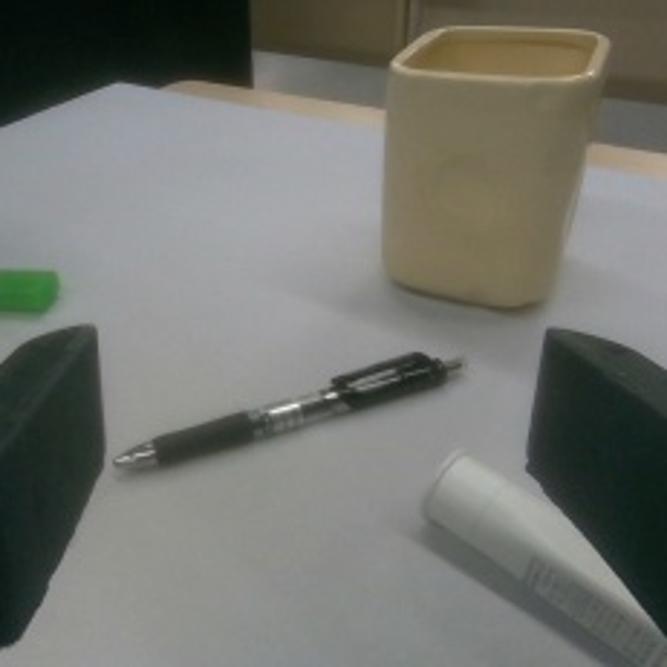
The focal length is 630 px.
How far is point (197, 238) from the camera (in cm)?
38.6
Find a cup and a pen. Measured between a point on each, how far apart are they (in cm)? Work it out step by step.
Cup: pixel (495, 88), depth ≈ 24.1 cm
Pen: pixel (405, 373), depth ≈ 25.8 cm
Offset across the image ≈ 11.6 cm
Depth offset = 25.8 - 24.1 = 1.7 cm
Total distance = √(offset across the image² + depth offset²) = √(11.6² + 1.7²) = 11.7 cm
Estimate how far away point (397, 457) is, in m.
0.237
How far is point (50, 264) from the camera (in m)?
0.374
